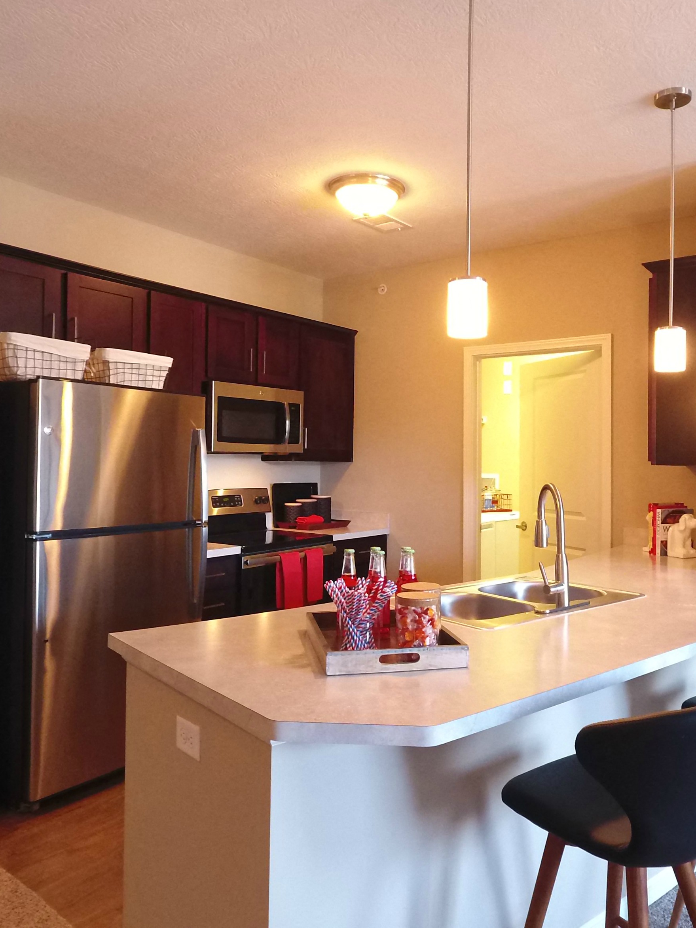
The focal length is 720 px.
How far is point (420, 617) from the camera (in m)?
1.585
